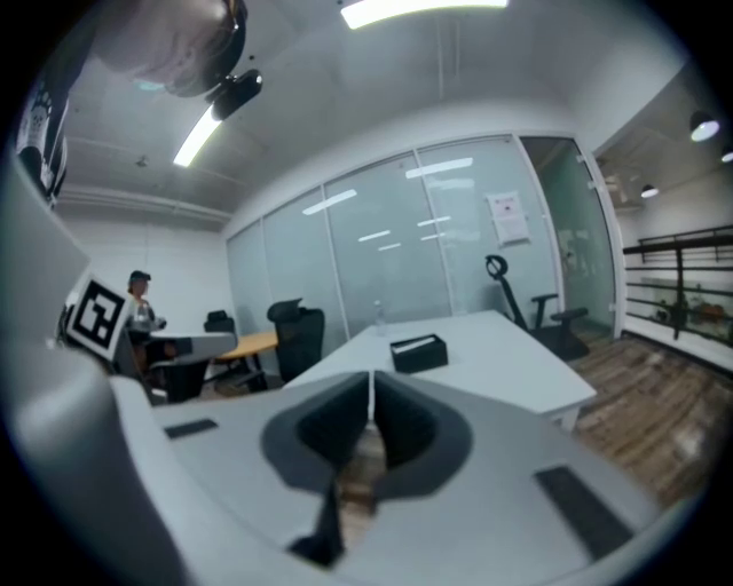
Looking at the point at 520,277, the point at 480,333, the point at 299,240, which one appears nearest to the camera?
the point at 480,333

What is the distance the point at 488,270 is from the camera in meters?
1.139

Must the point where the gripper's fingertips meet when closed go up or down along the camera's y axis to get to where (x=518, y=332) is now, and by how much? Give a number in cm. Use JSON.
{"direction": "down", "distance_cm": 15.1}

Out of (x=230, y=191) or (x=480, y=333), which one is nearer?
(x=480, y=333)

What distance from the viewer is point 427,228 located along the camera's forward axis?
1500 millimetres

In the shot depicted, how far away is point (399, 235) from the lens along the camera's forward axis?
159.3 centimetres

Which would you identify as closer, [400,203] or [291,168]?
[400,203]

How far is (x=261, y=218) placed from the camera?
7.289ft

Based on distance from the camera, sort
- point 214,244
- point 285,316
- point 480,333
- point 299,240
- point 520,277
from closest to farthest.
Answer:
point 480,333, point 285,316, point 520,277, point 299,240, point 214,244

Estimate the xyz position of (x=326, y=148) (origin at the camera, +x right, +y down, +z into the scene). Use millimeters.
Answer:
(-569, -1811, 1816)

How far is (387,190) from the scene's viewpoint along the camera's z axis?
5.244 feet

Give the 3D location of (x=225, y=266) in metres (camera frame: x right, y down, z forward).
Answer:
(-2.750, -0.429, 2.659)

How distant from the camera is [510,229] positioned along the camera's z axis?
4.090 ft

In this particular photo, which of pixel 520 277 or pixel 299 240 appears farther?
pixel 299 240

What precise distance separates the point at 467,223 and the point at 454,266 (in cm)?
40.9

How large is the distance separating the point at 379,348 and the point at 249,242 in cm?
270.4

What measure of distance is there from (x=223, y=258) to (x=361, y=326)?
118.10 inches

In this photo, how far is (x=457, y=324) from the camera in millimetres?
1005

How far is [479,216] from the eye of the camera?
1.337 metres

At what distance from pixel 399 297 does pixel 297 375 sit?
1.101 m

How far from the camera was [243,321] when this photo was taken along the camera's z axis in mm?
2554

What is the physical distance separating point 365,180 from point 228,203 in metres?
2.991

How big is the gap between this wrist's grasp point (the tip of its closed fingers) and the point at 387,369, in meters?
0.611

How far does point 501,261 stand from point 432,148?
134.5 centimetres

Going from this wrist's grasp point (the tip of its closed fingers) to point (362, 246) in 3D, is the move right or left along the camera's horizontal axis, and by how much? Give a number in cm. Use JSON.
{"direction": "left", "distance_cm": 8.2}

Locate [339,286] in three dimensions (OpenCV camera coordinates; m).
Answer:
(-0.342, -0.024, 1.837)

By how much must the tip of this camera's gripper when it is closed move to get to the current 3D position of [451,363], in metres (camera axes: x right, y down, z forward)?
(0.310, 0.228, 0.478)
